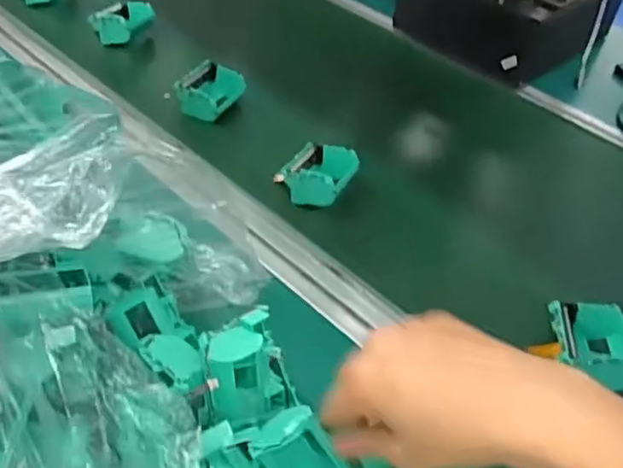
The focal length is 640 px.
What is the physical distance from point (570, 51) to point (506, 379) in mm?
709

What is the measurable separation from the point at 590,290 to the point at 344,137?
1.109 feet

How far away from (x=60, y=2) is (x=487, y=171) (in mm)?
690

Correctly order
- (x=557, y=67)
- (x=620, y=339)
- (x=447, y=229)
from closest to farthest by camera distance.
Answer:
(x=620, y=339) → (x=447, y=229) → (x=557, y=67)

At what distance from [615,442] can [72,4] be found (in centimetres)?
96.8

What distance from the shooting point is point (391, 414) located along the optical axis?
0.321 meters

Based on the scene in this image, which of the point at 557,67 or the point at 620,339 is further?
the point at 557,67

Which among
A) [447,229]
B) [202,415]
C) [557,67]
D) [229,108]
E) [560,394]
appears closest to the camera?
[560,394]

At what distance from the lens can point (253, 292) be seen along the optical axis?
0.562 metres

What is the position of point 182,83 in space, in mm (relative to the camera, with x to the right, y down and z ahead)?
(-151, -176, 752)

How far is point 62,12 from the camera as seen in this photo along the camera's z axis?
0.984m

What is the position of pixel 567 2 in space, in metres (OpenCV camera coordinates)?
(0.337, -0.305, 0.849)

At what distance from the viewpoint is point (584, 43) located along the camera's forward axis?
0.893 m

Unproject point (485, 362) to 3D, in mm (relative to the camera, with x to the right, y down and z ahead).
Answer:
(85, 63, 316)

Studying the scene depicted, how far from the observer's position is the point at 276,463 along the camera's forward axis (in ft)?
1.370

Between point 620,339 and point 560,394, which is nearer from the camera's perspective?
point 560,394

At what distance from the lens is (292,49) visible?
102.2cm

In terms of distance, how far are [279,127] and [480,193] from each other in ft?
0.848

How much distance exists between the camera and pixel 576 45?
34.82 inches

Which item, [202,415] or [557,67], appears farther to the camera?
[557,67]

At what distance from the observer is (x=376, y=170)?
0.762 metres

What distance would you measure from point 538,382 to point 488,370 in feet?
0.076

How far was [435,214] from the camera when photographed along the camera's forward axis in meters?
0.724
